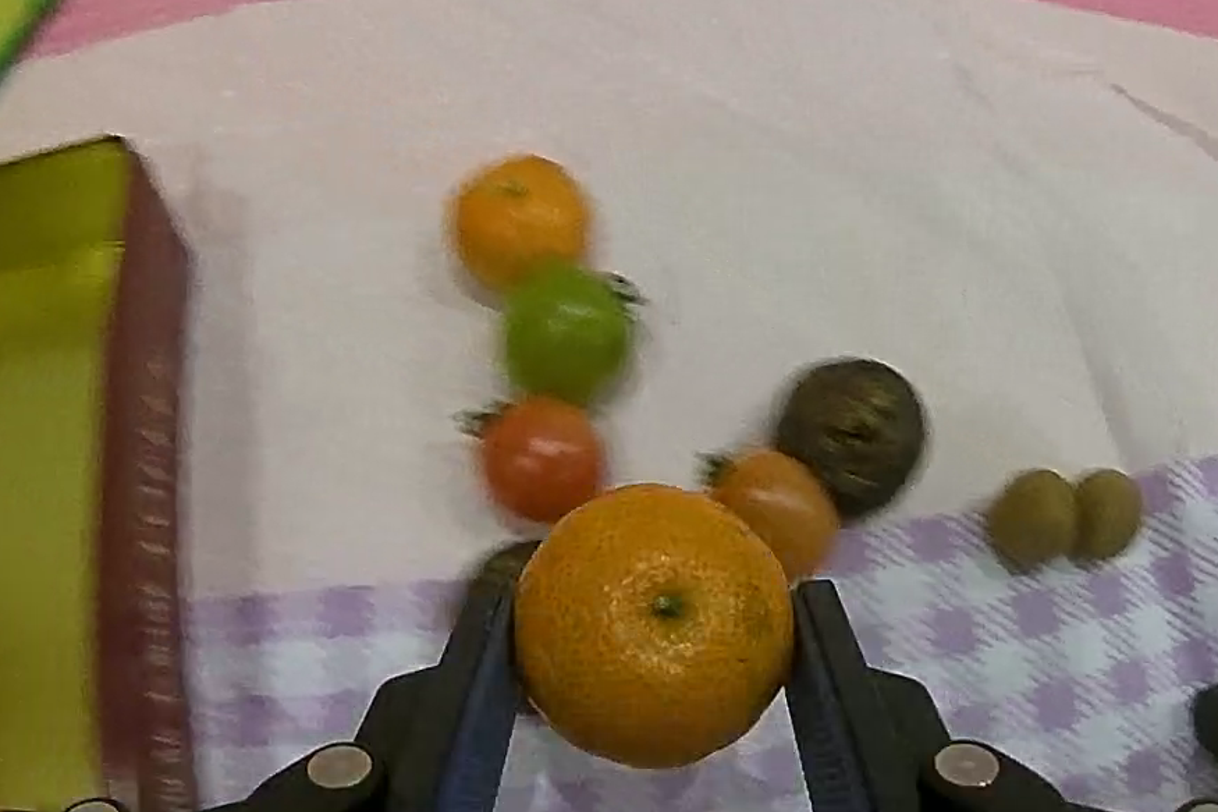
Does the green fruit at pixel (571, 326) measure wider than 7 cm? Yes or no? no
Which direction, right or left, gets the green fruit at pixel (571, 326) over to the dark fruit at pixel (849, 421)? right
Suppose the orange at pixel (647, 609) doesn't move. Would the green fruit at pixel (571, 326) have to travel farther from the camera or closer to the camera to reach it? closer
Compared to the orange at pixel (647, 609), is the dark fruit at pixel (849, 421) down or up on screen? up
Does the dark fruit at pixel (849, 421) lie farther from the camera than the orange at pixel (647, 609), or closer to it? farther
